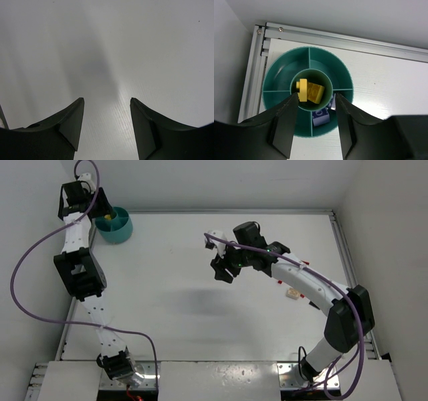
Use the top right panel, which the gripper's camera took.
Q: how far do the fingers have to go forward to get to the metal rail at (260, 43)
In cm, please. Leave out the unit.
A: 20.6
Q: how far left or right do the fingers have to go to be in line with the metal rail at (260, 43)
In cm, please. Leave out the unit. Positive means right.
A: -14.9
